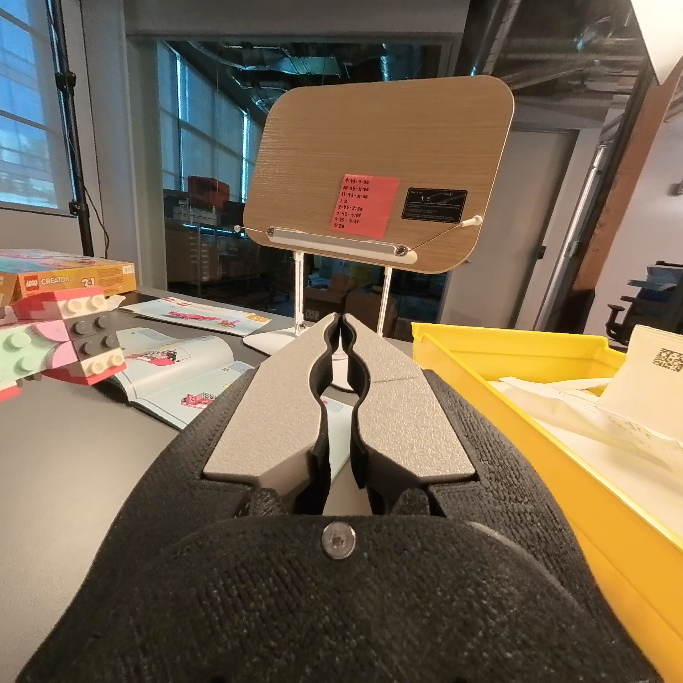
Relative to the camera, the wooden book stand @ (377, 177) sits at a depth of 37.5 cm.
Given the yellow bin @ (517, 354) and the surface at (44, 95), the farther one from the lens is the surface at (44, 95).
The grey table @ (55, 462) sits 18.9 cm from the camera.
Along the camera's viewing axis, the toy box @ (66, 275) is 46.0 cm out.
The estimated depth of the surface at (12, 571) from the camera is 13.1 cm.
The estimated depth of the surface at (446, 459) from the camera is 6.8 cm.
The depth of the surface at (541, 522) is 5.6 cm.
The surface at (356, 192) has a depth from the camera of 38.4 cm.
